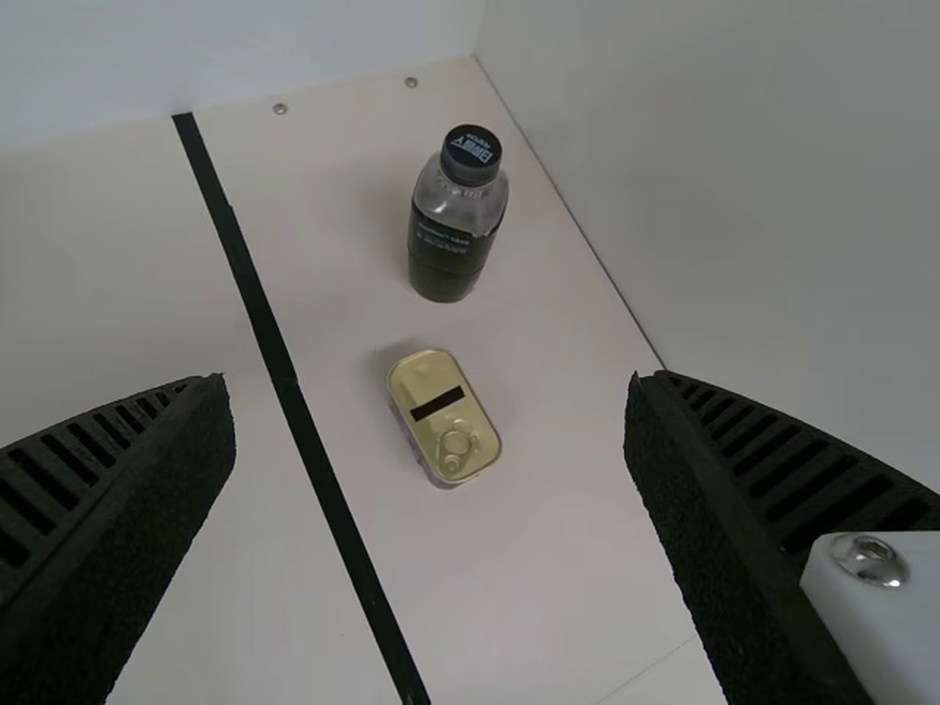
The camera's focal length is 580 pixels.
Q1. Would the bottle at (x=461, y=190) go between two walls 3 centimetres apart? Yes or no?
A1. No

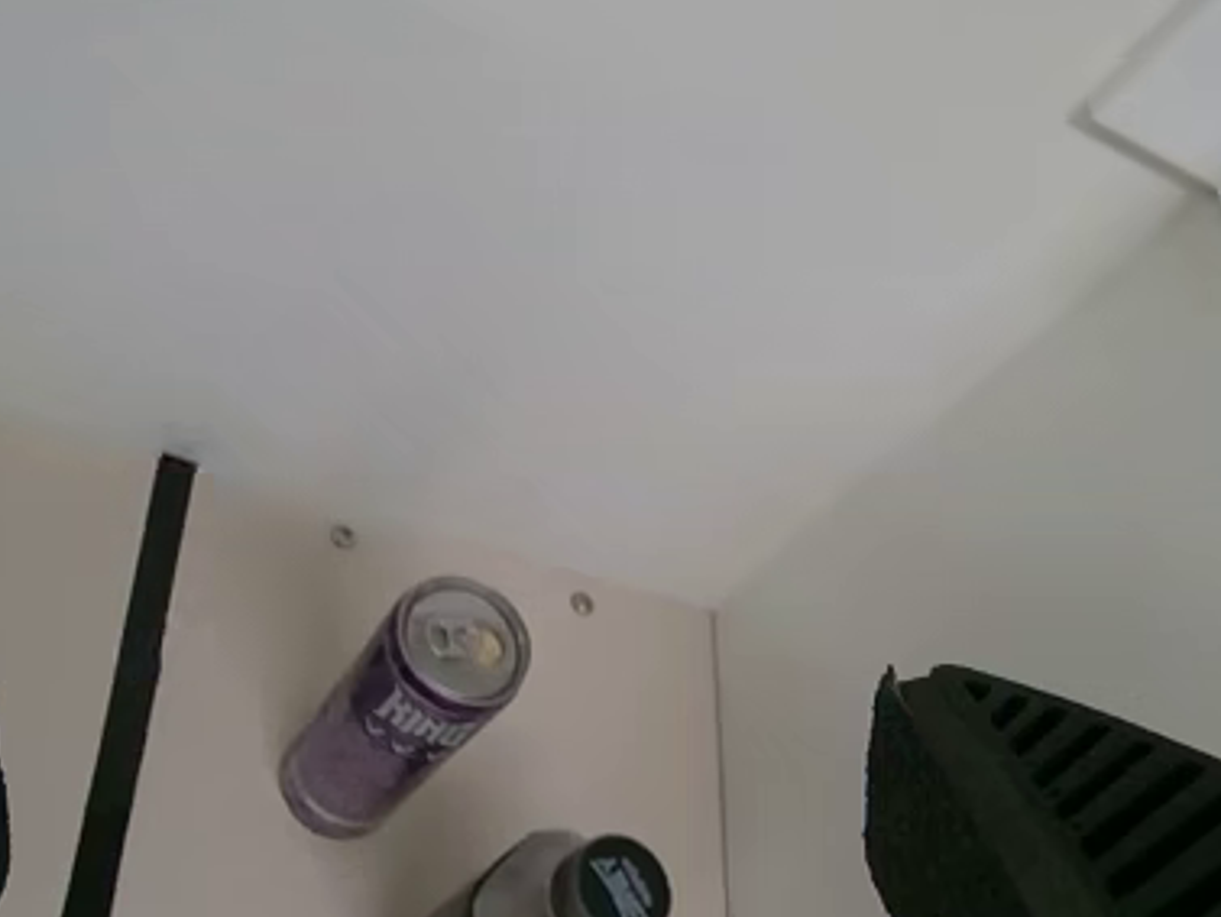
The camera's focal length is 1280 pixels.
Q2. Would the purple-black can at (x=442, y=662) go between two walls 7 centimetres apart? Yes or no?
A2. Yes

